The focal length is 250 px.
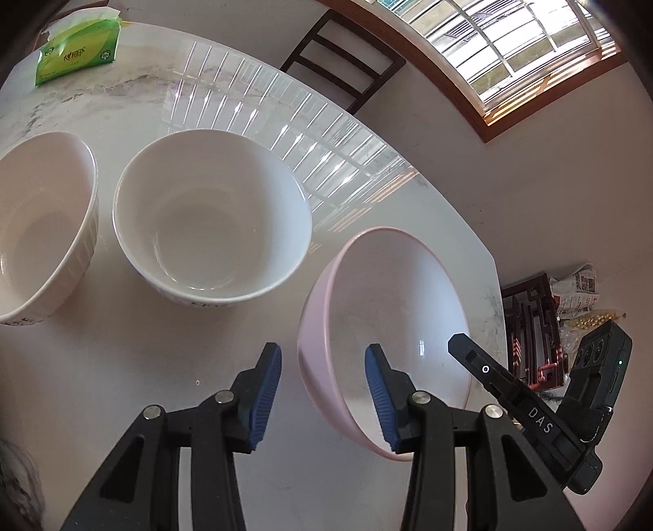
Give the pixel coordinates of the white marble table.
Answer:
[102,380]

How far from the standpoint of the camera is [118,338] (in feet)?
0.374

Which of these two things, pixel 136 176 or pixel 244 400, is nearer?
pixel 244 400

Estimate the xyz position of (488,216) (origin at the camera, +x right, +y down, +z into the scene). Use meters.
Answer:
(0.971, -0.384, 1.192)

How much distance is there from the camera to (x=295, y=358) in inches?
7.17

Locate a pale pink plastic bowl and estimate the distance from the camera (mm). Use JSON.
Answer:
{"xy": [391, 310], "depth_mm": 197}

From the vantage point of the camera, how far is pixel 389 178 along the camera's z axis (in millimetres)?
370

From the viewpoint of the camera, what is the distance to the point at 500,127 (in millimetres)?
718

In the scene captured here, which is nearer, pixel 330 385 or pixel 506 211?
pixel 330 385

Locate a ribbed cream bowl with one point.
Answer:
[36, 228]

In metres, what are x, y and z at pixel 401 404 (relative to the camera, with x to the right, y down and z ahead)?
(0.027, 0.041, 0.074)

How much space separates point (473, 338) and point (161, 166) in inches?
18.54

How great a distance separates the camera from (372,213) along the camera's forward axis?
30.3cm

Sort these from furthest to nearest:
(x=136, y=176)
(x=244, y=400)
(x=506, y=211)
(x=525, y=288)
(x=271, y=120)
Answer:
(x=525, y=288) > (x=506, y=211) > (x=271, y=120) > (x=136, y=176) > (x=244, y=400)

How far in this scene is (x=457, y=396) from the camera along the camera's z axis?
0.521ft

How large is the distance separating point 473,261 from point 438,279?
1.256ft

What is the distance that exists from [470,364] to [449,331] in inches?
1.47

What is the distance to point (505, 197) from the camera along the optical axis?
104.1 centimetres

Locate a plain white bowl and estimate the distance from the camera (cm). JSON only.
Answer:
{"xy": [212, 220], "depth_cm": 17.4}

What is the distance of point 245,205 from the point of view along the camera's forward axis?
16.9 cm

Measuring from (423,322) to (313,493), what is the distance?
0.554ft
